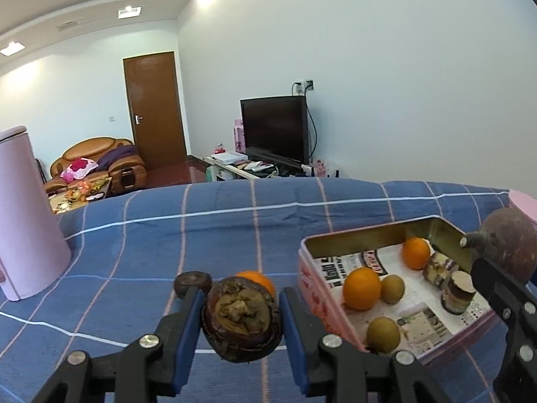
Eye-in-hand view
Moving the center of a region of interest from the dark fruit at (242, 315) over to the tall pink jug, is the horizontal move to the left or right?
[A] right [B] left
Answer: [B]
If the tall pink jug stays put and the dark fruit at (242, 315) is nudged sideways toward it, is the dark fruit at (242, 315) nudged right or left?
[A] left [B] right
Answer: [A]
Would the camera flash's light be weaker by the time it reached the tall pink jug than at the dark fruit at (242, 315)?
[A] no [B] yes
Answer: [B]
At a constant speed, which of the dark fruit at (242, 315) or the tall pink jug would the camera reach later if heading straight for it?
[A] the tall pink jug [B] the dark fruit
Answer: [A]
